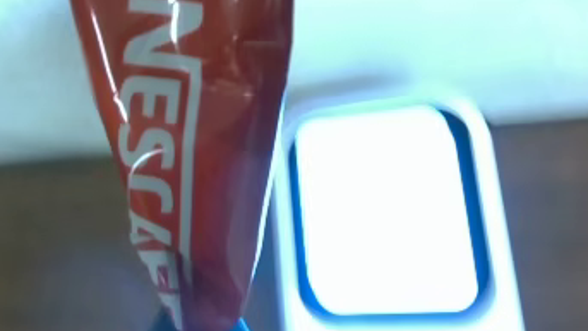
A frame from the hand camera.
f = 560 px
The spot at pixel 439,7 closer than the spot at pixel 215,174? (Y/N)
N.
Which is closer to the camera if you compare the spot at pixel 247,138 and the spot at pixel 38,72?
The spot at pixel 247,138.
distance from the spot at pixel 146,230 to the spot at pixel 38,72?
Roughly 27.3 centimetres.
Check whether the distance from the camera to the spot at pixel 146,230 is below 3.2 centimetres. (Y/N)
N.
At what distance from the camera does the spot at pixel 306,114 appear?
Roughly 24.6 centimetres.
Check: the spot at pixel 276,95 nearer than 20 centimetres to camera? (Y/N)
Y.
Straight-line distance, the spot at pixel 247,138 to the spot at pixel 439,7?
Roughly 21.6 centimetres.
